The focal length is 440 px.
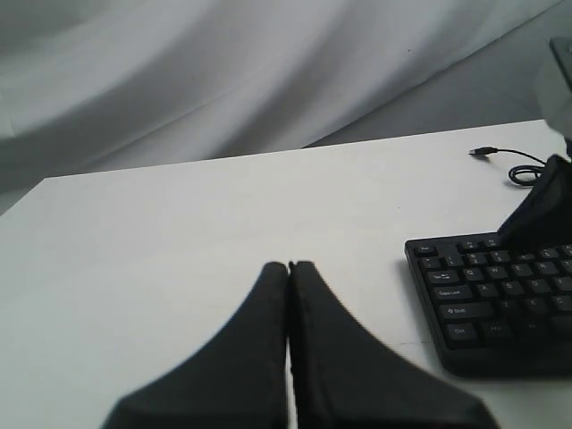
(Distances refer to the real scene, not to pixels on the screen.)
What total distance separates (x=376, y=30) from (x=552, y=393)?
79.4cm

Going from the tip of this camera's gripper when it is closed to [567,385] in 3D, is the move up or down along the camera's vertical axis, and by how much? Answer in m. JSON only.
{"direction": "down", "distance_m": 0.093}

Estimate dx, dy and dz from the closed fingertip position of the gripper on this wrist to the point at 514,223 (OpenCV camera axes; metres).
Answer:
(0.159, -0.012, 0.190)

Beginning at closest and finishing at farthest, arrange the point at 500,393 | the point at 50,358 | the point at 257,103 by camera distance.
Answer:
the point at 500,393
the point at 50,358
the point at 257,103

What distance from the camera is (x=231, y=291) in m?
0.416

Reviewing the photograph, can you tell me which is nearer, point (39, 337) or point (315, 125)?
point (39, 337)

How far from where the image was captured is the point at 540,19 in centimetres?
93.5

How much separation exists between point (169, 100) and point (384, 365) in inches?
37.20

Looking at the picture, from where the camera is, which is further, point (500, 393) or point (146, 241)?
point (146, 241)

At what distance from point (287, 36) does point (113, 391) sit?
0.757 metres

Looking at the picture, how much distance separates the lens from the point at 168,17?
0.857 meters

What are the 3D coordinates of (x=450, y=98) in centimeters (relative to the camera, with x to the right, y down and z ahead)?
(37.5, -21.6, 99.7)

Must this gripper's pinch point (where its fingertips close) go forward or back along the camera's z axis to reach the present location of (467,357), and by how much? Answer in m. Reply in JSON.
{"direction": "forward", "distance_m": 0.178}

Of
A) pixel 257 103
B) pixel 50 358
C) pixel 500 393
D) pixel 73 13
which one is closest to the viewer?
pixel 500 393

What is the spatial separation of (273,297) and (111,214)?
531 mm

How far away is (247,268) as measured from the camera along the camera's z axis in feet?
1.460

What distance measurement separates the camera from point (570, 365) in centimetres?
28.8

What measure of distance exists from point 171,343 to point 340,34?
0.743m

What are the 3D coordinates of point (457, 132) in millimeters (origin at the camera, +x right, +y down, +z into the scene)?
(252, -90, 645)

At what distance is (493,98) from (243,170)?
653 millimetres

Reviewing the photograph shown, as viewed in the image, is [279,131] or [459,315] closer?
[459,315]

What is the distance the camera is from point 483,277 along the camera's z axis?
0.348 metres

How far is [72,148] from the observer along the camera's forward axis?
952 millimetres

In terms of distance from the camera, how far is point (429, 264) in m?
0.367

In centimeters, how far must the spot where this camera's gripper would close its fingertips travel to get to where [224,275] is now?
32.9

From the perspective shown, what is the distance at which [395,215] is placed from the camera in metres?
0.488

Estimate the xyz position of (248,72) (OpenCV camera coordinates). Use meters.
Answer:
(-0.078, -0.261, 0.944)
